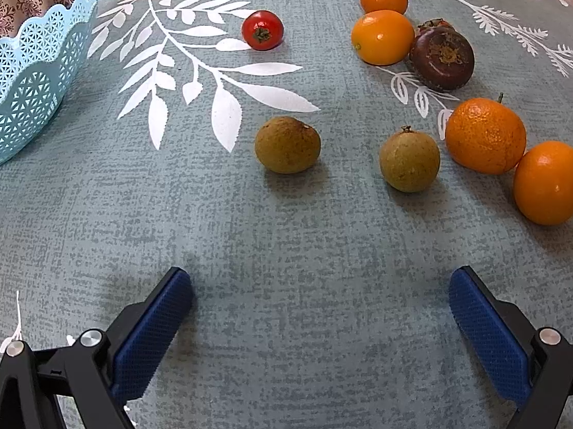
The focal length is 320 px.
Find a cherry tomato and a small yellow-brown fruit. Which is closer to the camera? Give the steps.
Cherry tomato: at (262, 29), depth ≈ 19.0 cm
Small yellow-brown fruit: at (288, 145), depth ≈ 12.9 cm
Depths: 12.9 < 19.0
Answer: small yellow-brown fruit
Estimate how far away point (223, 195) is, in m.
0.134
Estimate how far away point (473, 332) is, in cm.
8.5
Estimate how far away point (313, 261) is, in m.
0.116
